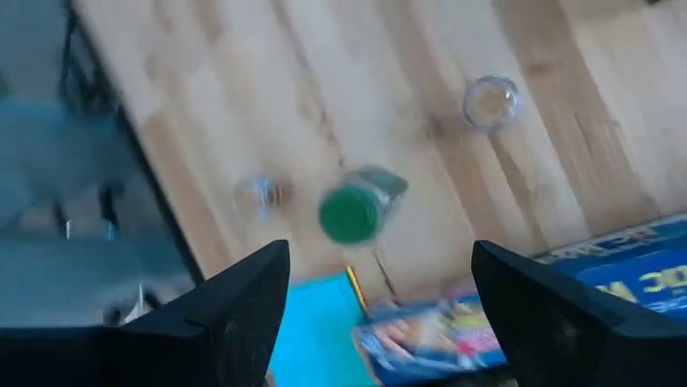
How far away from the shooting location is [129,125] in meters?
0.427

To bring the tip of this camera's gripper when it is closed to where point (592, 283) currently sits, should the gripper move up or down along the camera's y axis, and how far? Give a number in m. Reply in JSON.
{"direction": "down", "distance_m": 0.044}

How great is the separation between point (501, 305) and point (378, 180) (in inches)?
9.06

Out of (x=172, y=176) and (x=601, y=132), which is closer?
(x=601, y=132)

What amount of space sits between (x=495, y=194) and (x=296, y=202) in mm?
197

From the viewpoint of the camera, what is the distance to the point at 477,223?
318mm

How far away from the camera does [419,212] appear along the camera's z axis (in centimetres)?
33.3

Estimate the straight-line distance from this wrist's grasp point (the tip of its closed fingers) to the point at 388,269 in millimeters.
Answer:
251

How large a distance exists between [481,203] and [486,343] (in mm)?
117

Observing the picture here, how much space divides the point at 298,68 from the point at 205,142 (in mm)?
141

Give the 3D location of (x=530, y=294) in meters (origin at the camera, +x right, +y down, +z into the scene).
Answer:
(0.040, 0.022, 0.077)

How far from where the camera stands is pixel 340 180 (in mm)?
353

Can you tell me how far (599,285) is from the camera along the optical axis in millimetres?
242

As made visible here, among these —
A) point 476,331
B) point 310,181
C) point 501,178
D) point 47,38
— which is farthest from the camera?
point 47,38

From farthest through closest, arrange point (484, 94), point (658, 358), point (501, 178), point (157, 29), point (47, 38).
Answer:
point (47, 38) → point (157, 29) → point (501, 178) → point (484, 94) → point (658, 358)

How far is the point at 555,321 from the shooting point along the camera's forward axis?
2.73 inches

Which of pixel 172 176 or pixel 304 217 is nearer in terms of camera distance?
pixel 304 217

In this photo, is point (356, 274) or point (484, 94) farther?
point (356, 274)

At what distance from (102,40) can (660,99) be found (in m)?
0.572

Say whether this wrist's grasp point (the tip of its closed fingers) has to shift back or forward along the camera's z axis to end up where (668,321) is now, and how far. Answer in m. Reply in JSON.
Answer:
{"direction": "back", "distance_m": 0.049}

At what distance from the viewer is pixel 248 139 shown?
0.378 meters

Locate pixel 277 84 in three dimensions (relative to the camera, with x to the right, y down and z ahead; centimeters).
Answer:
(-7.5, -11.4, 35.6)

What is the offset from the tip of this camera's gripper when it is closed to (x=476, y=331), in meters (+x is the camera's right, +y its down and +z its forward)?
(0.089, 0.090, 0.166)

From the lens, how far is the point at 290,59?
348 millimetres

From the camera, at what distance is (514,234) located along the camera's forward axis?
0.309 metres

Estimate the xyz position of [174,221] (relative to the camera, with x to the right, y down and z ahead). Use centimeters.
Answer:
(-21.8, 3.3, 42.9)

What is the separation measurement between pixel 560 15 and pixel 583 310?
29.2cm
